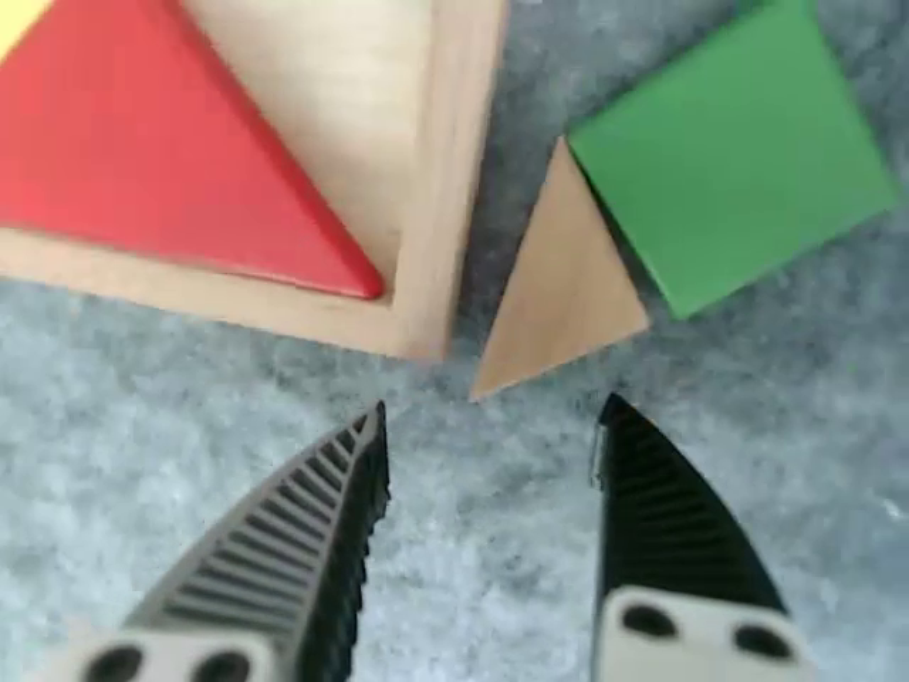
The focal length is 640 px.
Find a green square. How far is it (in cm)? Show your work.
Pixel: (733, 151)
Edges: (681, 60), (787, 259)
Size in pixels = √((787 - 681)² + (259 - 60)²) = 225 px
Physical size ≈ 3.6 cm
Depth = focal length × physical size / size in pixels = 640 × 3.6 / 225 = 10.2 cm
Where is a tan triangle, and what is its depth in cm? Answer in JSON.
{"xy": [557, 290], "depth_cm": 11.4}
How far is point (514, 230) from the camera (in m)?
0.119
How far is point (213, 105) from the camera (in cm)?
11.1
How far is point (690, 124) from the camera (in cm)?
9.9
